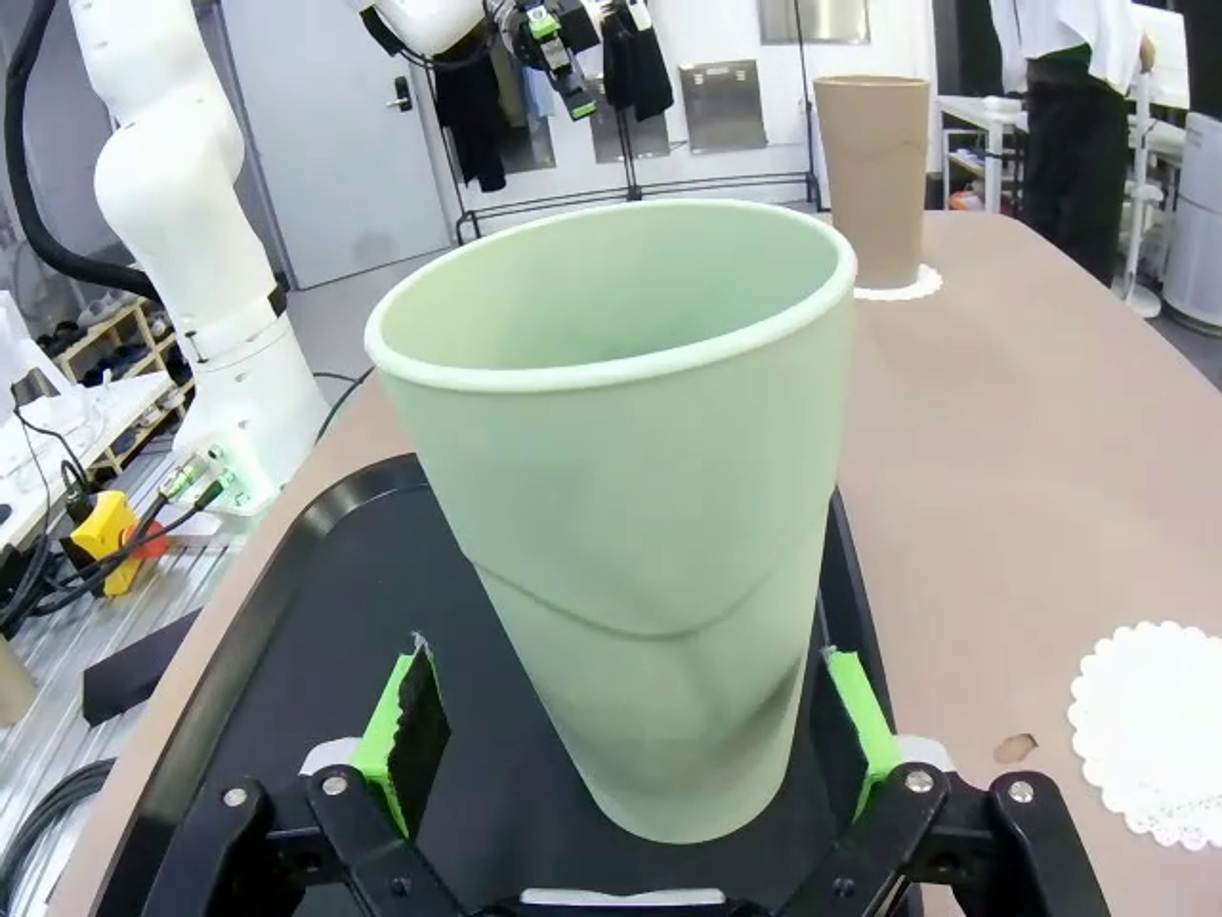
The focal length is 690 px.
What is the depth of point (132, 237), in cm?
44.0
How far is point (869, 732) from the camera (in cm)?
10.3
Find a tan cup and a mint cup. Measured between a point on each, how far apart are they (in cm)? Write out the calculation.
Tan cup: at (871, 115), depth ≈ 40.1 cm
Mint cup: at (617, 381), depth ≈ 8.4 cm
Gap across the image ≈ 28.5 cm
Depth gap = 40.1 − 8.4 = 31.7 cm
Distance = √(gap across the image² + depth gap²) = √(28.5² + 31.7²) = 42.6 cm
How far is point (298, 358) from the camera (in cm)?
61.4
